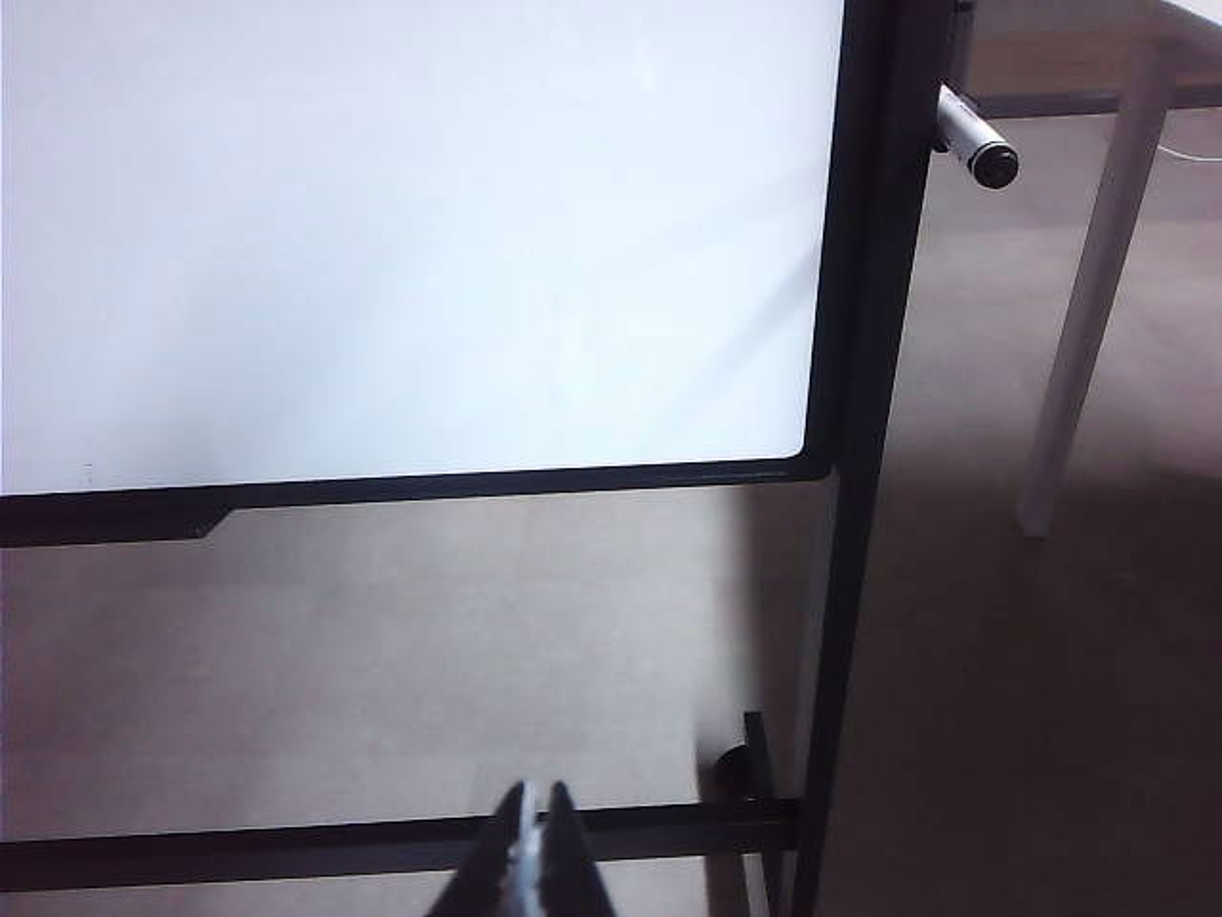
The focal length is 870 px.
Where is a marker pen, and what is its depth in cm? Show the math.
Location: (974, 144)
Edges: (938, 110), (1013, 181)
Size in pixels = sqrt((1013 - 938)^2 + (181 - 110)^2) = 103 px
True size ≈ 4.2 cm
Depth = focal length * true size / size in pixels = 870 * 4.2 / 103 = 35.5 cm
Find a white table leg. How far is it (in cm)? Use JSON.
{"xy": [1093, 287], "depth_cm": 118.4}
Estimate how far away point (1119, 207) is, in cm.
111.2
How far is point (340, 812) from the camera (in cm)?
109.9
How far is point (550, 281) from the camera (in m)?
0.398
